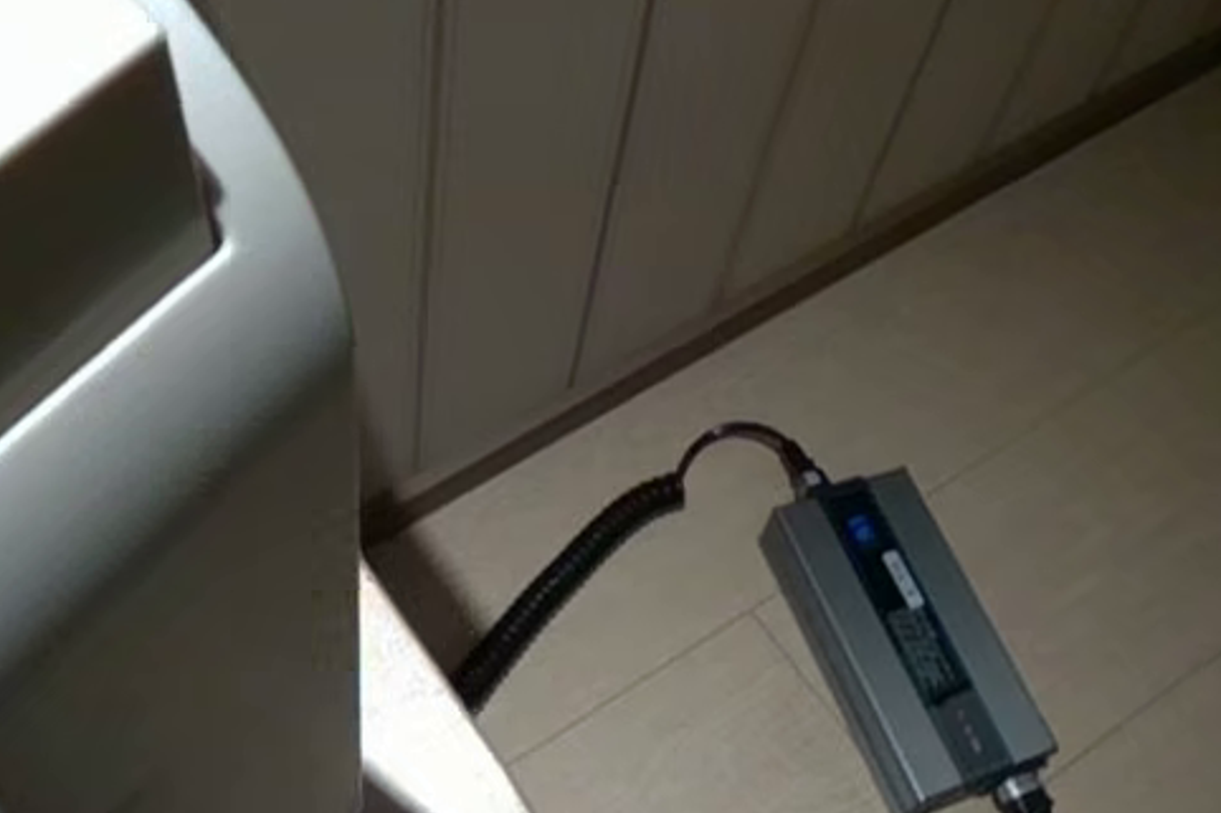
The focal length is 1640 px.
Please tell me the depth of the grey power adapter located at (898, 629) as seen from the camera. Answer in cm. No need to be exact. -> 106
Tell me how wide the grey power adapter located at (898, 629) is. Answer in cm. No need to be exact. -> 11
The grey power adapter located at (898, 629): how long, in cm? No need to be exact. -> 23
